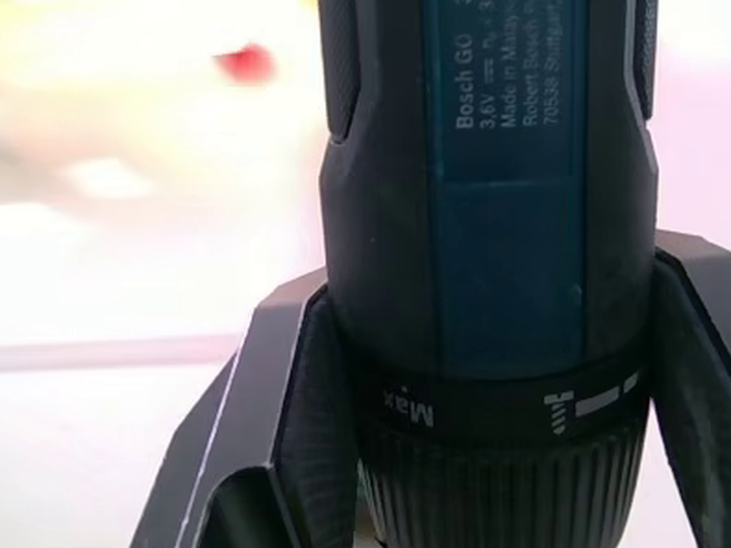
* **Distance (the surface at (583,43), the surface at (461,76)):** 1.1 centimetres
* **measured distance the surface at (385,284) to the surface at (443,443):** 1.9 centimetres
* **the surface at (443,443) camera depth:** 7.9 centimetres
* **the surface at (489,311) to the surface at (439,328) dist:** 0.5 centimetres
